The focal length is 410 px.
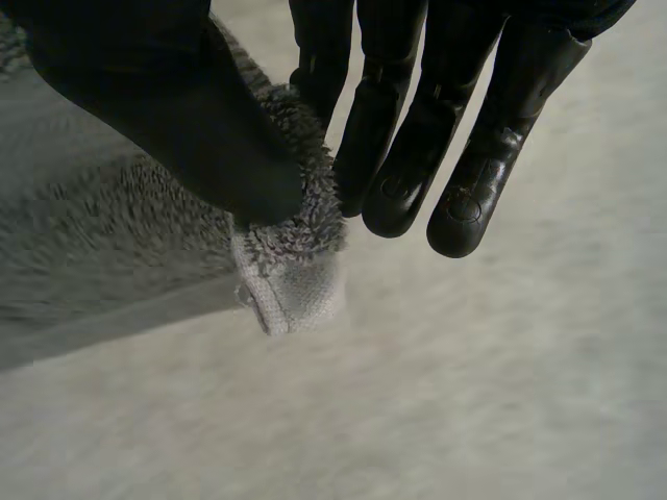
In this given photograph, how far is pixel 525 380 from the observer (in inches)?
23.36

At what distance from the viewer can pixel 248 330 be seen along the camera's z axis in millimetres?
556

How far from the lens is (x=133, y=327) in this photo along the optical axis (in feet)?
1.692

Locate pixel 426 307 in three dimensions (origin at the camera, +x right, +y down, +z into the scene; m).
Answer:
(0.135, 0.085, 0.570)

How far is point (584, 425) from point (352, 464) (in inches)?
13.80

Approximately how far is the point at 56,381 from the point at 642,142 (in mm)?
863

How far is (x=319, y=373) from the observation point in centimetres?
56.2

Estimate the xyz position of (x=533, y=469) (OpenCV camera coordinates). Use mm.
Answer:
(301, 330, 602)

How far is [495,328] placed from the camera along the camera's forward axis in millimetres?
585

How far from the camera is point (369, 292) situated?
1.845ft

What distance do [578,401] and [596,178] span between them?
330 mm

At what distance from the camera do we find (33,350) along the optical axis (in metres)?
0.491

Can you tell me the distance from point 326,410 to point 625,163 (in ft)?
1.845

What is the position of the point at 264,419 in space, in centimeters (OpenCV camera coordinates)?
(-9.0, 23.7, 56.2)

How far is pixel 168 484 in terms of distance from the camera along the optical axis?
53.5 centimetres

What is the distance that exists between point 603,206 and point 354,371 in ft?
1.425

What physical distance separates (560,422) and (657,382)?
0.533ft

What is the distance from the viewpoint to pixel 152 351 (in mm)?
527
